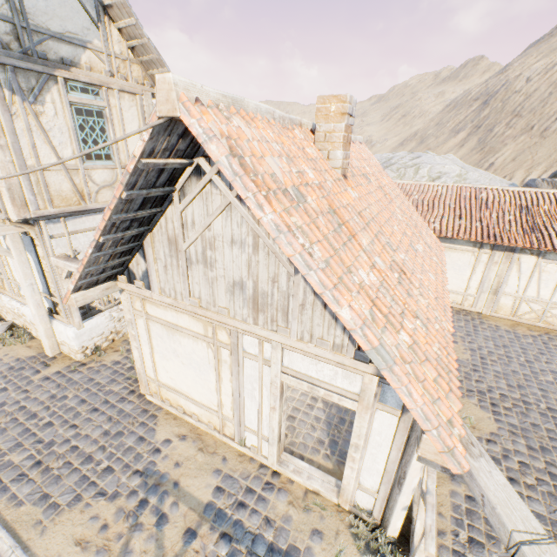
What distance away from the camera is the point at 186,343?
529 centimetres

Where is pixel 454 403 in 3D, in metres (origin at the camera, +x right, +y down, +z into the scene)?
(1.94, 1.37, 3.06)

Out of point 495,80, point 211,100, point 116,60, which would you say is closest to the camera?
point 211,100

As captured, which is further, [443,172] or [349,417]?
[443,172]

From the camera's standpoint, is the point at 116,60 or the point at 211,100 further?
the point at 116,60

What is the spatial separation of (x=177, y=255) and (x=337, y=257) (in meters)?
2.67

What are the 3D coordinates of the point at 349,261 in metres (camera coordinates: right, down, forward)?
(0.78, -0.19, 3.05)

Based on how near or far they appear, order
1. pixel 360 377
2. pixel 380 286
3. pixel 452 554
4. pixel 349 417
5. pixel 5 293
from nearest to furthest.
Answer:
pixel 380 286, pixel 360 377, pixel 452 554, pixel 349 417, pixel 5 293

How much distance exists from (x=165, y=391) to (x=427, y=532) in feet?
17.3

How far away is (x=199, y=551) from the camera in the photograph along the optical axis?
417cm

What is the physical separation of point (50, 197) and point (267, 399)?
6.63 metres

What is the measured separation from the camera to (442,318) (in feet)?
14.6

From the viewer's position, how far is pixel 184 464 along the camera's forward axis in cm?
533

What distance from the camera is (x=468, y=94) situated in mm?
66812

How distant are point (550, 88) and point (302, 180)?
200 feet

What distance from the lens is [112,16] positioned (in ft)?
22.3

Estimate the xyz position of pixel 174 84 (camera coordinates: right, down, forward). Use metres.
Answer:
(-0.90, -1.68, 2.42)

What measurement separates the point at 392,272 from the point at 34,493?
23.1 ft

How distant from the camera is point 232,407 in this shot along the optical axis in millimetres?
5324

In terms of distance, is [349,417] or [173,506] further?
[349,417]

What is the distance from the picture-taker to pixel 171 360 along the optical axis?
5.74m

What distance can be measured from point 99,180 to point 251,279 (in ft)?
20.1

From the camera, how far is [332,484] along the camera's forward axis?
496 centimetres
